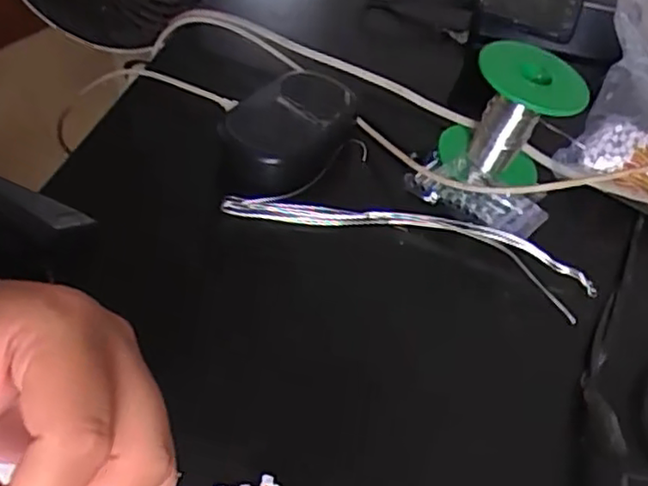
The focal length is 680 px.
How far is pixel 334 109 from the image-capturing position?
0.432 metres

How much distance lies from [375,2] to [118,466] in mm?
459

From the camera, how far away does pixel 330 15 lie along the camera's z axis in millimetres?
570

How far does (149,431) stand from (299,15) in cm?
45.5

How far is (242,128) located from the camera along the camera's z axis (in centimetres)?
41.1

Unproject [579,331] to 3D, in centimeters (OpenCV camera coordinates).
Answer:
(14.2, 4.9, 37.3)

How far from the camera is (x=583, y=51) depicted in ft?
1.807

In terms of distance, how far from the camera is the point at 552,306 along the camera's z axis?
0.383m

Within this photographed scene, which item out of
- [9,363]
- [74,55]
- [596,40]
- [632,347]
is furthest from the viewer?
[74,55]

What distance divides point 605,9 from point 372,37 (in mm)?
179

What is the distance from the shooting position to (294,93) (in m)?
0.437

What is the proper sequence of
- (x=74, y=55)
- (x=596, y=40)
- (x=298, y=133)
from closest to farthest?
(x=298, y=133), (x=596, y=40), (x=74, y=55)

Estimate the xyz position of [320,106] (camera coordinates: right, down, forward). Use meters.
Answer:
(-0.002, -0.086, 0.432)

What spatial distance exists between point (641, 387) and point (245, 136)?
0.265m

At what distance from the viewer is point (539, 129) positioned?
432 millimetres

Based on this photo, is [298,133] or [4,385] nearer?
[4,385]

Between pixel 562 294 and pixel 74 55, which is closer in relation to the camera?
pixel 562 294

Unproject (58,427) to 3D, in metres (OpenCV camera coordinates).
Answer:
(-0.073, 0.051, 0.186)

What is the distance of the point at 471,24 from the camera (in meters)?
0.565

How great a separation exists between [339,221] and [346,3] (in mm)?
242

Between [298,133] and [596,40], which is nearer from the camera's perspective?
[298,133]

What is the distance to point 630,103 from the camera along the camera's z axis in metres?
0.487

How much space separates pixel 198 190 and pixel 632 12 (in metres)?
0.345
